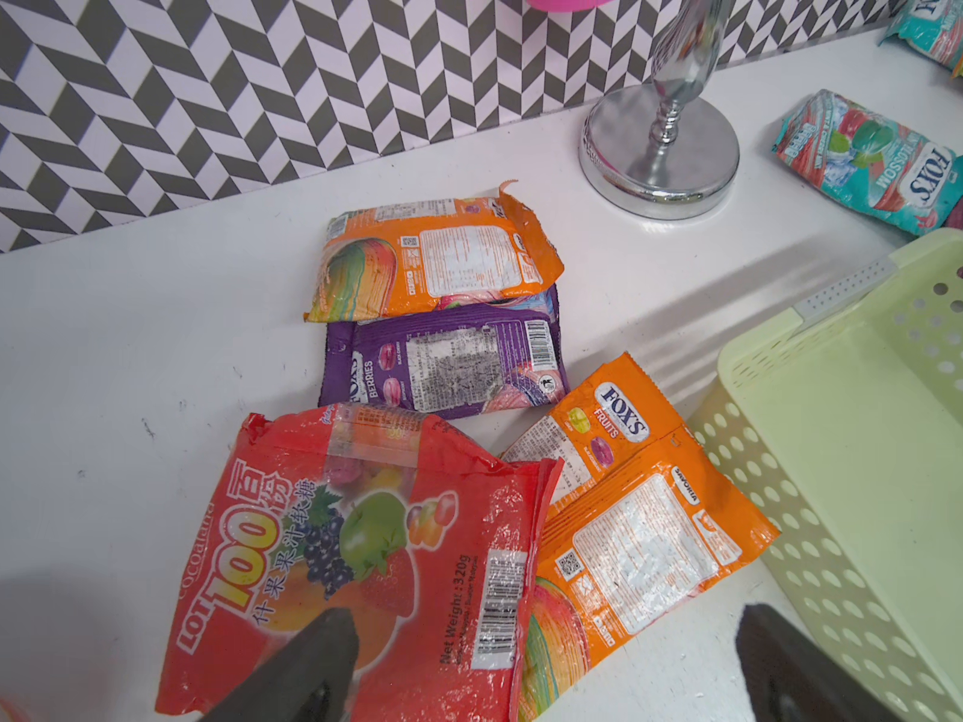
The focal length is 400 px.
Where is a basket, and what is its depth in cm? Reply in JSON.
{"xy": [884, 414], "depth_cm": 28.5}
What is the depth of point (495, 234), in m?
0.295
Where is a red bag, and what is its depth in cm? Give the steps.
Position in the image: (366, 512)
Edges: (193, 545), (527, 605)
Apparent size = √((527 − 193)² + (605 − 545)²) = 339 px
Physical size ≈ 16.7 cm
Depth = focal length × physical size / apparent size = 400 × 16.7 / 339 = 19.7 cm
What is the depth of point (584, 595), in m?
0.219
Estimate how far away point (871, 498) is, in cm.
26.1
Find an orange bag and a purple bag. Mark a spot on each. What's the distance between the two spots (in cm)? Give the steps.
Orange bag: at (422, 257), depth ≈ 27.7 cm
Purple bag: at (458, 362), depth ≈ 27.3 cm
Offset in the image plane ≈ 7.3 cm
Depth offset = 27.7 − 27.3 = 0.4 cm
Distance = √(offset in the image plane² + depth offset²) = √(7.3² + 0.4²) = 7.3 cm
